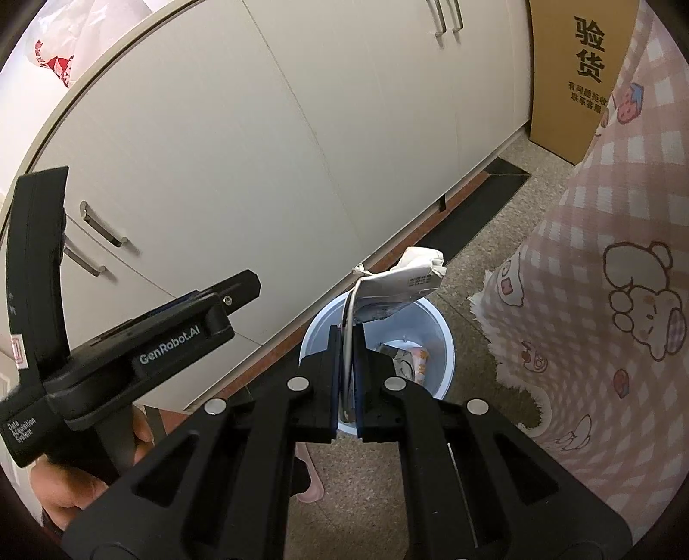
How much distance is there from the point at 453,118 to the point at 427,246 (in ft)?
1.217

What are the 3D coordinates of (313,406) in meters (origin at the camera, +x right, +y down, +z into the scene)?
(-0.010, 0.042, 0.072)

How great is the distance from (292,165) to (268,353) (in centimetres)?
54.6

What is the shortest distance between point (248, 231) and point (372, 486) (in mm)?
626

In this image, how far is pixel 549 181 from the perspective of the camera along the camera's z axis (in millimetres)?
704

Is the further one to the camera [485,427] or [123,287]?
[123,287]

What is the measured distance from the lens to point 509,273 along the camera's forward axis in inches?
8.35

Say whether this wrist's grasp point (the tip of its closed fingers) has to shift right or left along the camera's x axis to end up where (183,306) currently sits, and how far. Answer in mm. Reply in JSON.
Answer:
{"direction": "left", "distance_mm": 65}

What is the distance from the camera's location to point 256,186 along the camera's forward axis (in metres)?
0.399

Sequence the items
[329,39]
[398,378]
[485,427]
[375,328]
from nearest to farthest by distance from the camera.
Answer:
[485,427] < [398,378] < [329,39] < [375,328]

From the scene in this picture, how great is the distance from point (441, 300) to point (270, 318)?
43.4cm

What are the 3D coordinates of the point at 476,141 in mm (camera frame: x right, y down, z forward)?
(390, -375, 666)

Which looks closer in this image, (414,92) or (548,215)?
(548,215)

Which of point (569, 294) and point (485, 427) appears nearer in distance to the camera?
point (485, 427)

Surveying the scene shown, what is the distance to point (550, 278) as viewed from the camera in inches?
5.81

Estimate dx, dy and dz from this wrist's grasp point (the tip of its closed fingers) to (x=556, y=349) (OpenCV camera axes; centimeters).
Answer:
(20.4, 4.5, 6.2)

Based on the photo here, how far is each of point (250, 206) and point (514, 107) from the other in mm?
913

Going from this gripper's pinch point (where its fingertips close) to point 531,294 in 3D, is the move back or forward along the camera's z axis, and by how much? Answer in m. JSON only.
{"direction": "forward", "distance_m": 0.052}

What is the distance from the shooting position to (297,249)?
1.769 ft

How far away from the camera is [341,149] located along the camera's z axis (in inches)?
17.62

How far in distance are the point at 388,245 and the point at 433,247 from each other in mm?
138

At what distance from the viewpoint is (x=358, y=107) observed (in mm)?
409

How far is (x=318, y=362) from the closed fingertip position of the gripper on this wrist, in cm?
3.8

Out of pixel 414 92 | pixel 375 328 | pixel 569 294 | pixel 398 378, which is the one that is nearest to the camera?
pixel 398 378

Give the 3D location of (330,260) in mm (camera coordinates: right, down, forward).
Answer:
(-37, -12, 622)

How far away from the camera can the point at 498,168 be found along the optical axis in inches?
31.79

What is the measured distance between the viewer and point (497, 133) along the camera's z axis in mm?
706
